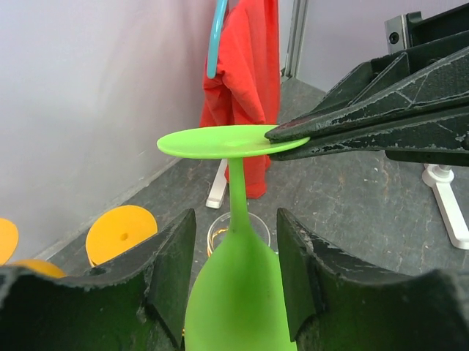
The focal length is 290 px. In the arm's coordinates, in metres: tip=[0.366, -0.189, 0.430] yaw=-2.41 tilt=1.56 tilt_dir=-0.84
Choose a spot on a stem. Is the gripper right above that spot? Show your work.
Stem: pixel (238, 204)
Spot straight below the gripper: (234, 211)
Offset right in the image ≈ 0.002 m
Offset up in the image ≈ 0.002 m
Image right, in the arm's axes = (cos(yaw), sin(yaw)) = (cos(-2.41), sin(-2.41)) = (-0.744, -0.668)
Image up, in the arm's axes = (-sin(yaw), cos(yaw)) = (0.668, -0.744)
Move = offset right × image right + offset up × image up = 0.002 × (-0.744, -0.668) + 0.002 × (0.668, -0.744) = (0.000, -0.003) m
New position = tip + move = (0.366, -0.189) + (0.000, -0.003) = (0.366, -0.192) m
Length of the move = √(0.000² + (-0.003)²) = 0.003 m
Lined up (within 0.02 m)? 0.003 < 0.02, so yes
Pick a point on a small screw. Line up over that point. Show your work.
Small screw: pixel (394, 36)
Spot straight below the gripper: (234, 211)
Offset right in the image ≈ 0.089 m
Offset up in the image ≈ 0.076 m
Image right, in the arm's axes = (cos(yaw), sin(yaw)) = (cos(-2.41), sin(-2.41)) = (-0.744, -0.668)
Image up, in the arm's axes = (-sin(yaw), cos(yaw)) = (0.668, -0.744)
Move = offset right × image right + offset up × image up = 0.089 × (-0.744, -0.668) + 0.076 × (0.668, -0.744) = (-0.015, -0.116) m
New position = tip + move = (0.366, -0.189) + (-0.015, -0.116) = (0.351, -0.305) m
Length of the move = √((-0.015)² + (-0.116)²) = 0.117 m
Lined up before the move (within 0.02 m)? 0.117 ≥ 0.02, so no
